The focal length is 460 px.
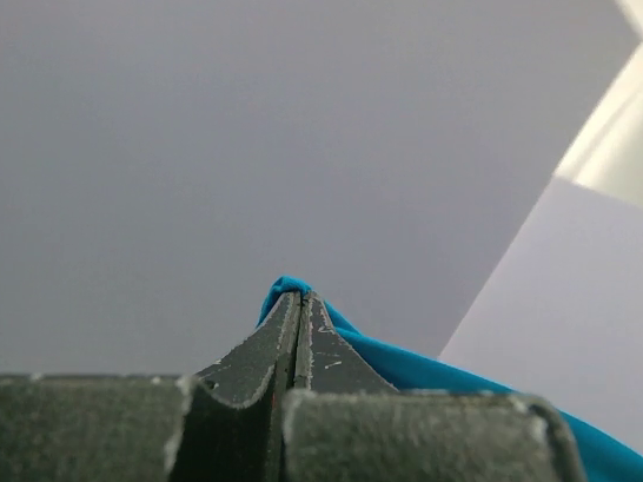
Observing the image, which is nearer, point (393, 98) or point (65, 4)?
point (65, 4)

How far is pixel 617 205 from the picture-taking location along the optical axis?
2.860 ft

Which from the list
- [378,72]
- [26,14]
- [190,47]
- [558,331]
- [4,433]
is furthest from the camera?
[558,331]

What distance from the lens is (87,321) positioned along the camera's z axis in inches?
27.79

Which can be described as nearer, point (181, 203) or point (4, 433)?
point (4, 433)

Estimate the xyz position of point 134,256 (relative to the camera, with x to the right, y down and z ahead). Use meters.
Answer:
(-0.283, 0.023, 0.697)

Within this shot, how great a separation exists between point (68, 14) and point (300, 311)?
1.942 ft

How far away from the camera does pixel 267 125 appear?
705 mm

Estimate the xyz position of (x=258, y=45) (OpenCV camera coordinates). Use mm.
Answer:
(-89, -276, 652)

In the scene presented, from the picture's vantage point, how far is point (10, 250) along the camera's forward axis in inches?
24.43

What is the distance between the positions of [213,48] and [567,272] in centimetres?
77.4

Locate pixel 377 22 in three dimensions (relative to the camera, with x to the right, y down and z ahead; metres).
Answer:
(0.086, -0.337, 0.713)

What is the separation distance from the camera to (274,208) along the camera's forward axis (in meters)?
0.767

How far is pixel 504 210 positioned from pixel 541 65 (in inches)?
11.71

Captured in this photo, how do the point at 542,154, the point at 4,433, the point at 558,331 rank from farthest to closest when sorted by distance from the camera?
the point at 542,154 → the point at 558,331 → the point at 4,433

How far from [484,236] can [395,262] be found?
0.755 feet

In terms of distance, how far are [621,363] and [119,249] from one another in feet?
2.772

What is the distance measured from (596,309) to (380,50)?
2.003 ft

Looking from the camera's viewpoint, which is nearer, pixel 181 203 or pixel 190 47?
pixel 190 47

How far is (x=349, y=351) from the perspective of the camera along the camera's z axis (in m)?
0.094

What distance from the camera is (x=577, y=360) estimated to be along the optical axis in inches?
33.32

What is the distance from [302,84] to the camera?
0.702 m

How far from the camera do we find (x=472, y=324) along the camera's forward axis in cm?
105.9
